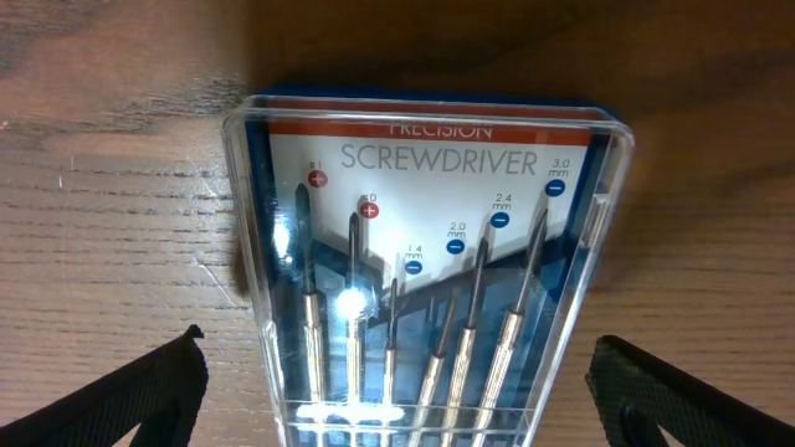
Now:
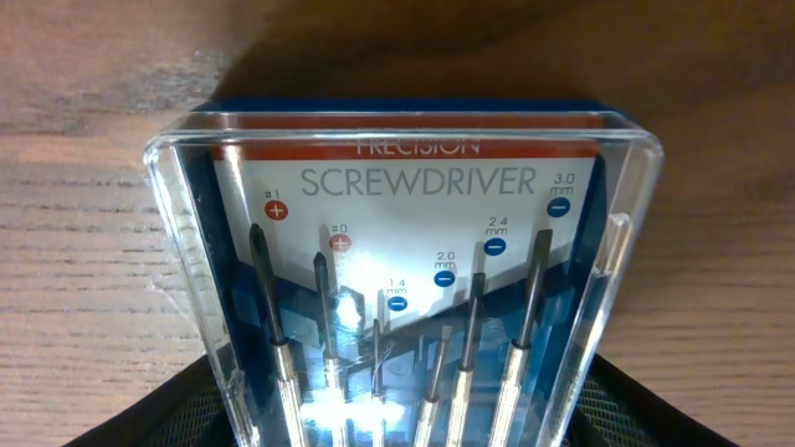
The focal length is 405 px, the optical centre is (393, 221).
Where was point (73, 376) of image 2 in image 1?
[121, 342]
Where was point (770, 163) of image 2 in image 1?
[716, 165]
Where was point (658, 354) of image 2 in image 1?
[630, 330]
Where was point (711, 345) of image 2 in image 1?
[675, 323]
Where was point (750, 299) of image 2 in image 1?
[707, 282]
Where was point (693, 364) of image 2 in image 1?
[661, 340]
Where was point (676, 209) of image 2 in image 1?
[640, 202]
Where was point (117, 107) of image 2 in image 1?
[179, 111]
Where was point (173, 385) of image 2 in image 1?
on the gripper
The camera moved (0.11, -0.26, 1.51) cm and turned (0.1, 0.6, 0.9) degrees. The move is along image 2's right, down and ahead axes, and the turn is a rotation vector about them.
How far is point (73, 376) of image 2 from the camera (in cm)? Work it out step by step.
In image 1: (121, 342)
Lens distortion: small
Corrected for the turn = (121, 342) rotated by (-0.1, -0.6, -0.9) degrees = (117, 348)
Parallax in x = 117 - 73 = 44 px
Pixels from centre = 117 - 393 = -276 px
Depth = (focal length * move right - pixels from centre * move ahead) / parallax = (405 * 0.11 - (-276) * 1.51) / 44 = (44.55 - (-416.76)) / 44 = 461.31 / 44 = 10.5 cm
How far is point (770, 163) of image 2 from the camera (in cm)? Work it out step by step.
In image 1: (716, 165)
Lens distortion: small
Corrected for the turn = (716, 165) rotated by (-0.1, -0.6, -0.9) degrees = (708, 161)
Parallax in x = 708 - 770 = -62 px
Pixels from centre = 708 - 393 = 315 px
Depth = (focal length * move right - pixels from centre * move ahead) / parallax = (405 * 0.11 - 315 * 1.51) / (-62) = (44.55 - 475.65) / (-62) = -431.1 / (-62) = 7.0 cm
